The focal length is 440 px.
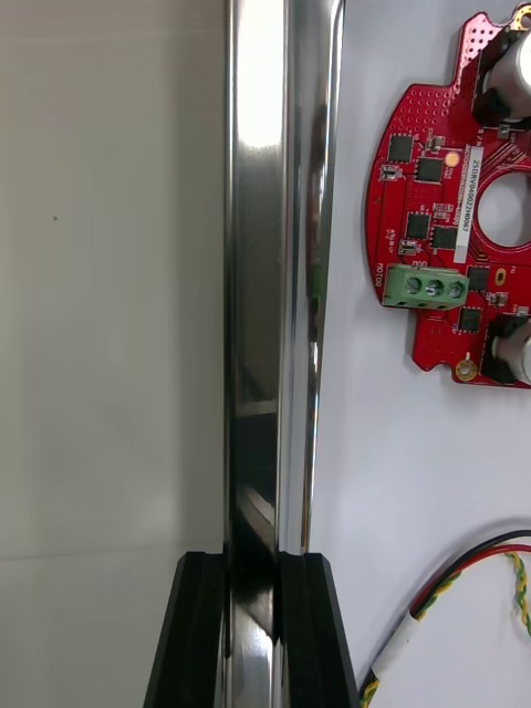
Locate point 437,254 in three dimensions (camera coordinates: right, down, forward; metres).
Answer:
(0.049, -0.027, 0.117)

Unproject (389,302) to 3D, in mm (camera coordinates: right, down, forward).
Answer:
(36, -14, 117)

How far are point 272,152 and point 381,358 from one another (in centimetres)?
6.6

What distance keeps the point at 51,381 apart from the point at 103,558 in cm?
5.3

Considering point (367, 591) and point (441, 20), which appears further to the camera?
point (367, 591)

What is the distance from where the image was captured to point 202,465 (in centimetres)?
12.1

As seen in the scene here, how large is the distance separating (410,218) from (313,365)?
46 mm

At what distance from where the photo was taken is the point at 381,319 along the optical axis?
12.0 cm

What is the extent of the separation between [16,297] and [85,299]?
1.6 cm

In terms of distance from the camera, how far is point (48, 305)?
0.108 m

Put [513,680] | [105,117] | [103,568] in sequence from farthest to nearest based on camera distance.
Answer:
[513,680] > [103,568] > [105,117]

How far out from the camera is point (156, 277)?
0.358 feet

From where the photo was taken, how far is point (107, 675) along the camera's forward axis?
132mm

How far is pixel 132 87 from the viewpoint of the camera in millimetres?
100

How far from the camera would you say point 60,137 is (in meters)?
0.100

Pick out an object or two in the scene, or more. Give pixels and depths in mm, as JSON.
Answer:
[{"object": "board", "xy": [454, 222], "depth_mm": 116}]

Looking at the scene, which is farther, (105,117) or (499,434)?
(499,434)

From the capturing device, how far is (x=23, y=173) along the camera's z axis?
0.331 feet
